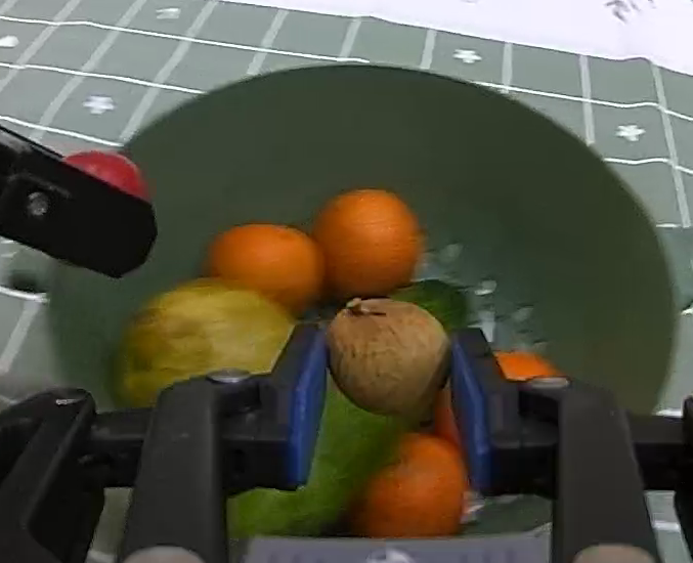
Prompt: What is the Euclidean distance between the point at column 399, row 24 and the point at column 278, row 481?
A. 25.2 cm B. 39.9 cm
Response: B.

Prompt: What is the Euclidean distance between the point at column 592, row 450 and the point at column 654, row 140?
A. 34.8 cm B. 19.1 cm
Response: A.

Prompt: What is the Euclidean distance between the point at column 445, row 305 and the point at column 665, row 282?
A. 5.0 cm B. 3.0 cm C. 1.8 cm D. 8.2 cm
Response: D.

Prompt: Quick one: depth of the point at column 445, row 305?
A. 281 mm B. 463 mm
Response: A.

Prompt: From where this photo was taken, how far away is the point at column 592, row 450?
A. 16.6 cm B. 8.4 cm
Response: B.

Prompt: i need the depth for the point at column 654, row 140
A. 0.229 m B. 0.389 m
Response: B.

